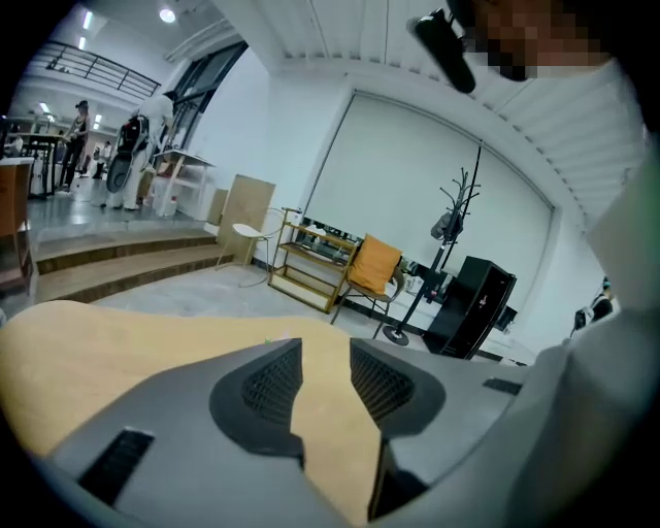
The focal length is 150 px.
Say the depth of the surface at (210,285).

1.12m.

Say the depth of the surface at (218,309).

0.92m.

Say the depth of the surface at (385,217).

1.62m.

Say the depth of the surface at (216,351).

0.26m.

